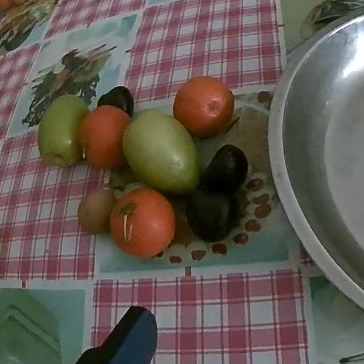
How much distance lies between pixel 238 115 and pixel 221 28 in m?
0.094

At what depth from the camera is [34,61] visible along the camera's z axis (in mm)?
344

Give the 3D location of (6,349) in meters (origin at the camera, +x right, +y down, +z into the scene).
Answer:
(-0.130, 0.106, 0.209)

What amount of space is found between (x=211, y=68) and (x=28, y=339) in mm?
224

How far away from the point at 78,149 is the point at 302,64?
5.96 inches

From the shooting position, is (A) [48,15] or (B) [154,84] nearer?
(B) [154,84]

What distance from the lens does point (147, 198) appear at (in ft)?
0.620

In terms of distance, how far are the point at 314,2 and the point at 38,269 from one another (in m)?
0.291

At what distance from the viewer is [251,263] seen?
7.23 inches

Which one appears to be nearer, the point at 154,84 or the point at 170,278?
the point at 170,278

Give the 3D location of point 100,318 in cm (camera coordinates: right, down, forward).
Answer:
(-5.1, 7.7, 19.8)

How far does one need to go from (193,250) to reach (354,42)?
166 mm

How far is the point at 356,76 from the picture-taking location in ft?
0.685

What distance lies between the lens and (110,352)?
3.36 inches

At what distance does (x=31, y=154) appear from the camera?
11.02 inches

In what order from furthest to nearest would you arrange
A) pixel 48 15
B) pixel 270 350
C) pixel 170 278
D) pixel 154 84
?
pixel 48 15 → pixel 154 84 → pixel 170 278 → pixel 270 350

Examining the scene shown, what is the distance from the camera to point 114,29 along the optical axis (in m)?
0.320

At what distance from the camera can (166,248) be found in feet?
0.669

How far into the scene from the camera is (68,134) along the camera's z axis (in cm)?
23.0

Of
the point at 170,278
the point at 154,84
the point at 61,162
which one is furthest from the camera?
the point at 154,84

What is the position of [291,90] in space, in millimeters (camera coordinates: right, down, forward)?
(58, -52, 189)

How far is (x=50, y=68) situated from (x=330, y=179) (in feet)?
0.914

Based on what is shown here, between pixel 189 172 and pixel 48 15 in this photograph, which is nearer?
pixel 189 172
